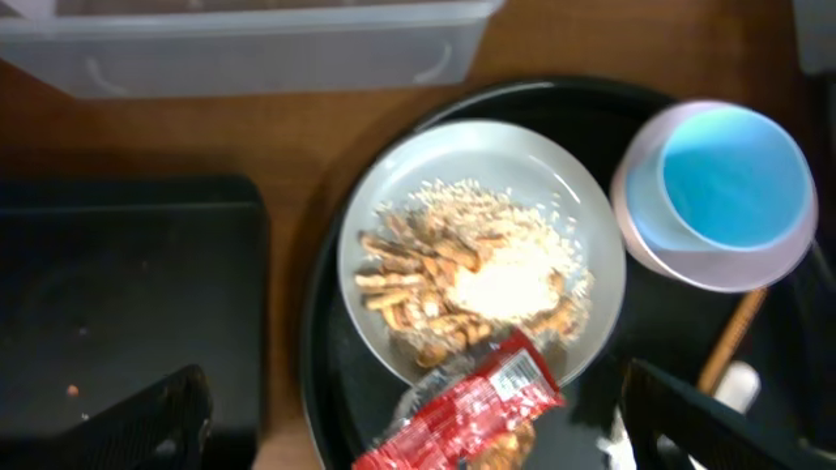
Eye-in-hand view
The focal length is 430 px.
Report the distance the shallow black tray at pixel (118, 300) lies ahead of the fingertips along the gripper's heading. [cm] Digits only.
16.6
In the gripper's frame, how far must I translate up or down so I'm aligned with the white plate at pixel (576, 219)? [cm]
4.9 down
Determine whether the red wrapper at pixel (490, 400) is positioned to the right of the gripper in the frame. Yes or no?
yes
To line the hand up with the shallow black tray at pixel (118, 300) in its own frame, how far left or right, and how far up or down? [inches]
8.0 to the left; 3.7 down
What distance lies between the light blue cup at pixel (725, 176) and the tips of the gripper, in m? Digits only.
0.262
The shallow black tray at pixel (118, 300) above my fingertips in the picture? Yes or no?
yes
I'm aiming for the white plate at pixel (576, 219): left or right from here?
right
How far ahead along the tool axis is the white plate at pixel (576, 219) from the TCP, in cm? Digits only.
20.3
